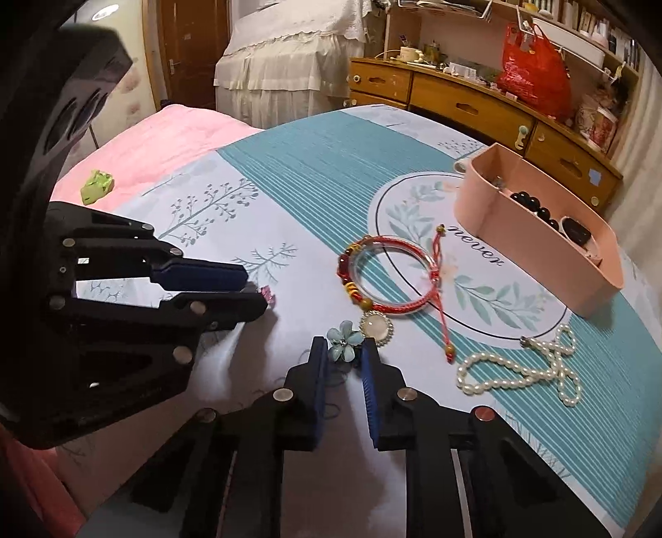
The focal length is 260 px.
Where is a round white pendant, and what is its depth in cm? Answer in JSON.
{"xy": [374, 325], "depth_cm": 14.5}
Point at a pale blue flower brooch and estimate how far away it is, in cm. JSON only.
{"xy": [342, 343], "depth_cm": 12.7}
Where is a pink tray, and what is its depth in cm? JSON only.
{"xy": [533, 252], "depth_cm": 15.4}
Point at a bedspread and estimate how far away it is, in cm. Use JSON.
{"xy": [289, 174], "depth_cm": 25.3}
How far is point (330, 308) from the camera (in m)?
0.153
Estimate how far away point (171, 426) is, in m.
0.100
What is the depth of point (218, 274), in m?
0.119
